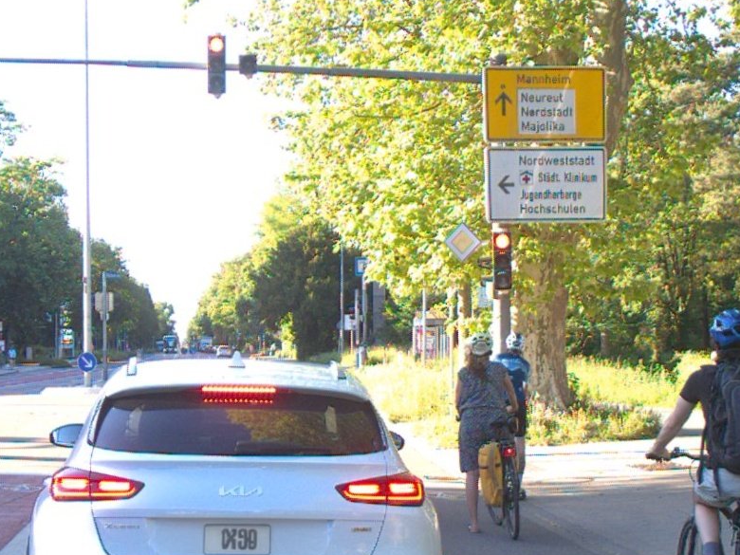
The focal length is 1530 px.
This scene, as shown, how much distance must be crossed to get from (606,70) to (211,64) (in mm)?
6930

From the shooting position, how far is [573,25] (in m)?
26.4

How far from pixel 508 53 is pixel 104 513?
21.7 metres

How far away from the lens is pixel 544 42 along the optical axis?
1035 inches

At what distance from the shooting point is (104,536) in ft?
19.8

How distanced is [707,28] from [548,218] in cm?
531

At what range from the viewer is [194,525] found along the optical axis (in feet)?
19.8

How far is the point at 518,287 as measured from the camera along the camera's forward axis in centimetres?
2527

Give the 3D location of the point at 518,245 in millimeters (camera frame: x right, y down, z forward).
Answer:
(2231, -456, 23435)

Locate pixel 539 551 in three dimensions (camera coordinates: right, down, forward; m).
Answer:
(1.35, 2.09, 12.28)

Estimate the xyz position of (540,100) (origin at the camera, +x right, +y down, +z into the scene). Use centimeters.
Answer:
(246, -246, 2269)

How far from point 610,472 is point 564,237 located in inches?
315

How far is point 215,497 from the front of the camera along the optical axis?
237 inches

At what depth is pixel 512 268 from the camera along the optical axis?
2638cm

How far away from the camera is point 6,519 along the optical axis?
13.8 meters

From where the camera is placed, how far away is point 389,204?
955 inches

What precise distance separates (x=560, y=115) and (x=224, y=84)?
16.1 ft

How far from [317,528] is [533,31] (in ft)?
69.6
